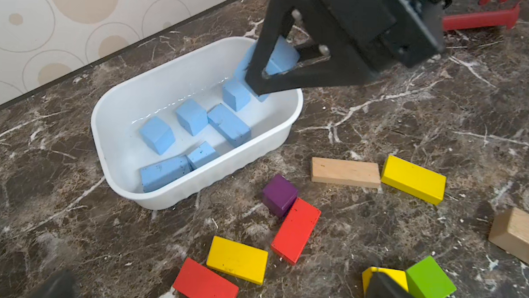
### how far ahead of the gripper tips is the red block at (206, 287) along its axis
0.125 m

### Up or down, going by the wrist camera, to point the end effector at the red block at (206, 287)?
Down

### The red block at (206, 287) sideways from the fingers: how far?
Left: 0.014 m

